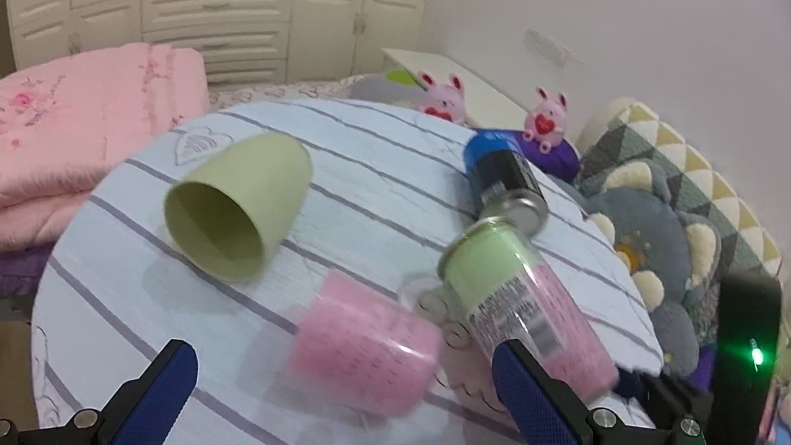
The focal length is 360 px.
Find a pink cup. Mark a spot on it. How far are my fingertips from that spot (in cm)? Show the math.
Where the fingertips would meet: pixel (342, 333), depth ≈ 13.1 cm
Pink cup: pixel (361, 348), depth ≈ 15.5 cm
Ahead = object depth − fingertip depth = 15.5 − 13.1 = 2.4 cm
Right of the fingertips ≈ 0.9 cm
Down from the fingertips ≈ 1.4 cm
Straight-line distance = √(ahead² + right² + down²) = √(2.4² + 0.9² + 1.4²) = 2.9 cm
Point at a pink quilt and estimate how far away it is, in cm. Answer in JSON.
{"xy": [49, 147], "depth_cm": 55.7}
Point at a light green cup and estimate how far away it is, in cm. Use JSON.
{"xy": [229, 215], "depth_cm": 25.7}
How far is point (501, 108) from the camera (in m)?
1.22
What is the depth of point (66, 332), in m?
0.18
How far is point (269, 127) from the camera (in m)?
0.38
